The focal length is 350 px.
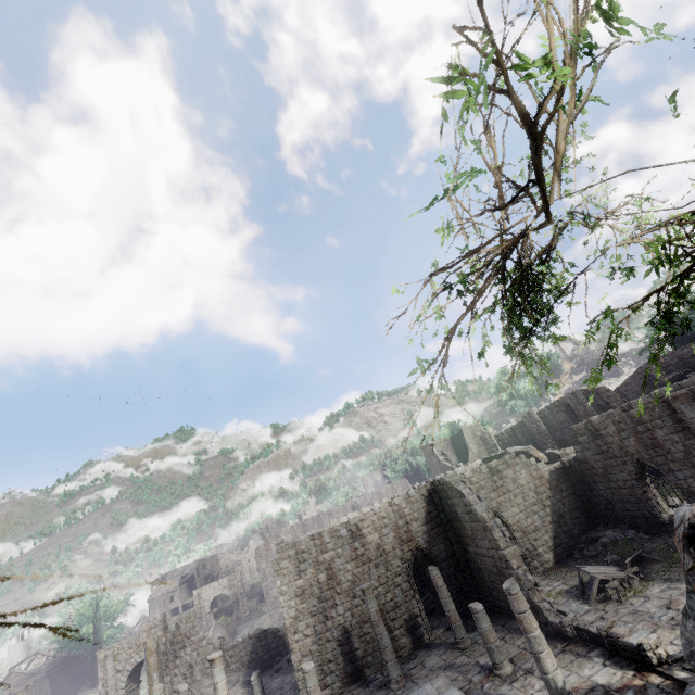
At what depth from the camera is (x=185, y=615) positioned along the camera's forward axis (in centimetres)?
3178

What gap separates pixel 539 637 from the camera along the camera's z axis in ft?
35.0

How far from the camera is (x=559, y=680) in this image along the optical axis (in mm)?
10227

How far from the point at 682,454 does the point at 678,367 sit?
2214 centimetres

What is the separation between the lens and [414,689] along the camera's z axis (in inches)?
569

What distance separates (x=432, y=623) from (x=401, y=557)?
14.1 feet

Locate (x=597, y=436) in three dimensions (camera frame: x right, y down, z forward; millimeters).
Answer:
(15014, 5309, 20844)

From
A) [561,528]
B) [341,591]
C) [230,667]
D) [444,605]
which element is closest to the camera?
[444,605]

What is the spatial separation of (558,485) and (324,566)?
16134mm

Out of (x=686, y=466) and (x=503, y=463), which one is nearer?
(x=686, y=466)

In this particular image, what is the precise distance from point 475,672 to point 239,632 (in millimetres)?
52139

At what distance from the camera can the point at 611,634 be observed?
1152cm

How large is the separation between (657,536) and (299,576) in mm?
19149

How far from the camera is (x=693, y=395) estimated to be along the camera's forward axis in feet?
50.9

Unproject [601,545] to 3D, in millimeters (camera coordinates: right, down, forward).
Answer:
(14366, 11228, 19688)

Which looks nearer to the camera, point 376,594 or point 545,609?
point 545,609

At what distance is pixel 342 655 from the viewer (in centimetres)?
1756

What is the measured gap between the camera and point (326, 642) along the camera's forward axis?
58.1ft

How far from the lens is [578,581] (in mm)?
17875

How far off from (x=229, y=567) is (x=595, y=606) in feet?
265

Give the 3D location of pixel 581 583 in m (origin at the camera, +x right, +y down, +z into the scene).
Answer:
(11.12, 11.23, 16.52)

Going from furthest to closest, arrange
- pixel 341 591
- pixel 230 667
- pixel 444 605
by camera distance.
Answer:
pixel 230 667 > pixel 341 591 > pixel 444 605

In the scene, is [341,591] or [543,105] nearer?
[543,105]
